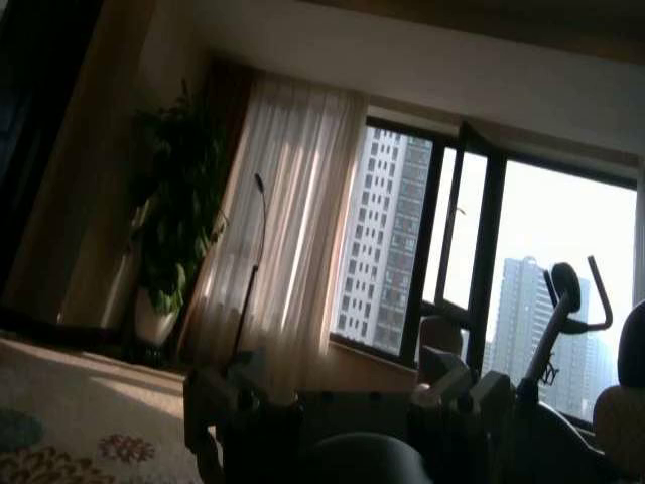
<question>I want to know how far the surface at column 347, row 264 is from the camera.</question>
<answer>About 3.2 metres.</answer>
<question>Which has the larger depth value, the surface at column 89, row 456 or the surface at column 132, row 320?</question>
<answer>The surface at column 132, row 320, I'd say.</answer>
<question>So how far away from us is the surface at column 91, row 196 in this picture?</question>
<answer>Depth: 2.3 metres.</answer>
<question>Is the surface at column 459, row 291 less than 7 metres from the camera?</question>
<answer>Yep</answer>
<question>What's the additional depth of the surface at column 143, row 153 compared with the surface at column 23, row 232?</question>
<answer>The surface at column 143, row 153 is farther by 0.4 metres.</answer>
